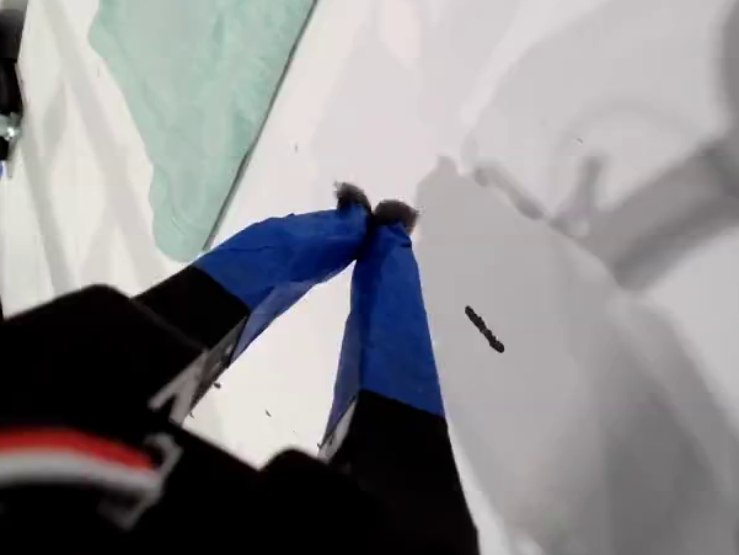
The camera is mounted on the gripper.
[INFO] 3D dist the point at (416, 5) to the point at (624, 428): 14.4 centimetres
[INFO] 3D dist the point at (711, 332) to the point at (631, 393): 2.6 centimetres
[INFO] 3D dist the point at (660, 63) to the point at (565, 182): 3.6 centimetres
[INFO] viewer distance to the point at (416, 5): 19.8 centimetres
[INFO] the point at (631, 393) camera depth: 16.0 centimetres
